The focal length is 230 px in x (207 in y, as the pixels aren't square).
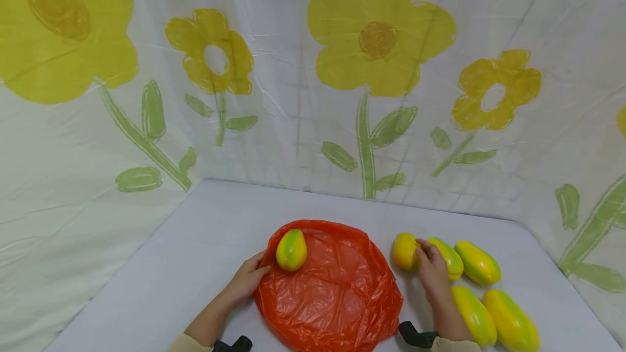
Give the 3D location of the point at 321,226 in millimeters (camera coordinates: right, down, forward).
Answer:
(12, 135, 564)

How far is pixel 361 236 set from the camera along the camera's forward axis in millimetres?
579

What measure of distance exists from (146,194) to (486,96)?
0.851 meters

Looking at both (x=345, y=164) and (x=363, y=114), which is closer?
(x=363, y=114)

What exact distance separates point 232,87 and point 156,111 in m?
0.171

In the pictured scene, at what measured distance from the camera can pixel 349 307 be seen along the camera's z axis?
45.6cm

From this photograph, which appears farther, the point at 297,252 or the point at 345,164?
the point at 345,164

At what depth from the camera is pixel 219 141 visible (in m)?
0.631

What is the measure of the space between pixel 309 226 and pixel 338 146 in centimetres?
24.0

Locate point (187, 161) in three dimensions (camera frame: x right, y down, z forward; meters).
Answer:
(-0.350, -0.045, 0.627)

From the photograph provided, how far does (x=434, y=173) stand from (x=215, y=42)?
615mm

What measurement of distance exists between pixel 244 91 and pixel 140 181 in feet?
1.008

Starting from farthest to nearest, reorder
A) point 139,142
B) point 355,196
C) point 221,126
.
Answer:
point 355,196 → point 221,126 → point 139,142

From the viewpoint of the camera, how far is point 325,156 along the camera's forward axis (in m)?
0.642

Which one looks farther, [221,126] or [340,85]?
[221,126]

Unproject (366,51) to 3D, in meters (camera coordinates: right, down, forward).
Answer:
(0.099, -0.275, 0.458)

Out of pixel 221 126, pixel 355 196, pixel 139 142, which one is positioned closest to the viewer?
pixel 139 142

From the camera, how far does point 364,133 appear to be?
1.908 feet

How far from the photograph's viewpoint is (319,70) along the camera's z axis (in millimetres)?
497

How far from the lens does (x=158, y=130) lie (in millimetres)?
509

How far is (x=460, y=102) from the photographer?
0.489m

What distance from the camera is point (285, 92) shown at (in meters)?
0.548

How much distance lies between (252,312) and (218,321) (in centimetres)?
7.8
